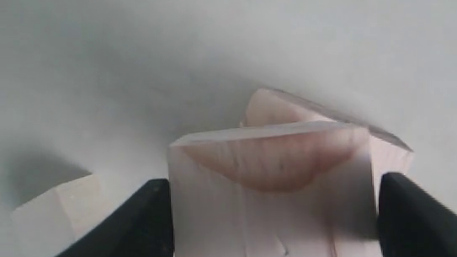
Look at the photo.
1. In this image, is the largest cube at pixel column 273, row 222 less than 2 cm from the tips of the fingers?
Yes
